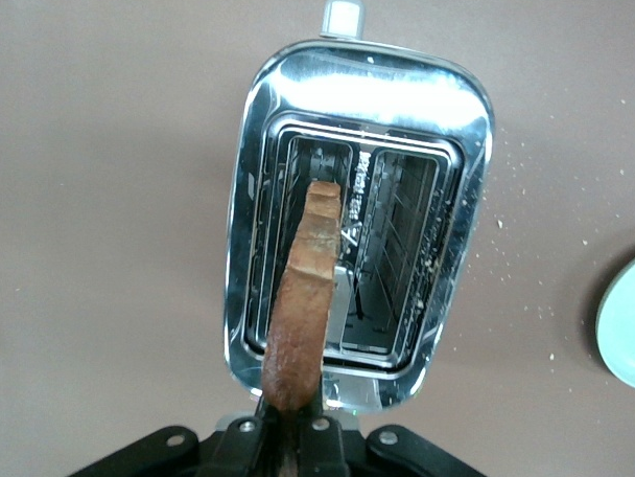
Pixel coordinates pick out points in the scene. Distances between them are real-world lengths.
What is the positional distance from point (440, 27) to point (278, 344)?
0.361 metres

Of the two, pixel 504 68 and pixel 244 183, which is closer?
pixel 244 183

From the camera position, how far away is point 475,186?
241 millimetres

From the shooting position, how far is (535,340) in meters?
0.479

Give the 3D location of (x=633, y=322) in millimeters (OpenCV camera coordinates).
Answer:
(365, 97, 461)

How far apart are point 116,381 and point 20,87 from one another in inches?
13.89

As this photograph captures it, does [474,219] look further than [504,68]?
No

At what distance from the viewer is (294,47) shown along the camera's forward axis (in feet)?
0.726

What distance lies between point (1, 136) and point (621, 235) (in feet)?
2.195

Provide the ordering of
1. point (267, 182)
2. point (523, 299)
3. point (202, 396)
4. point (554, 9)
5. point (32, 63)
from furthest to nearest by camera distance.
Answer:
point (202, 396) > point (523, 299) > point (32, 63) > point (554, 9) > point (267, 182)

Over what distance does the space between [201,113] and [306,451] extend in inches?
14.65

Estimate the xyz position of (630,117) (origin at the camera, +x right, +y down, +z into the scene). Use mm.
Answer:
(311, -120, 398)

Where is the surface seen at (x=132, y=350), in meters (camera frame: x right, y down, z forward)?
(-0.229, 0.139, 0.497)

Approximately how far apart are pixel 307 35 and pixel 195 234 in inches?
9.26

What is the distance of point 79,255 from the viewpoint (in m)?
0.459

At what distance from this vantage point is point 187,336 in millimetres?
488

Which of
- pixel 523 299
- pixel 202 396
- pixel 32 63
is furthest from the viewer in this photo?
pixel 202 396

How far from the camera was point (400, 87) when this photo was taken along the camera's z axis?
0.223 m

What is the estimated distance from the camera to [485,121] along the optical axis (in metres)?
0.229

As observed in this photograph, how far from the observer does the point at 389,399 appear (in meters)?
0.290

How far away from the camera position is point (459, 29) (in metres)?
0.378

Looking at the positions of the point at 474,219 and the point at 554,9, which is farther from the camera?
the point at 554,9

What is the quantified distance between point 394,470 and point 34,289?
514 millimetres
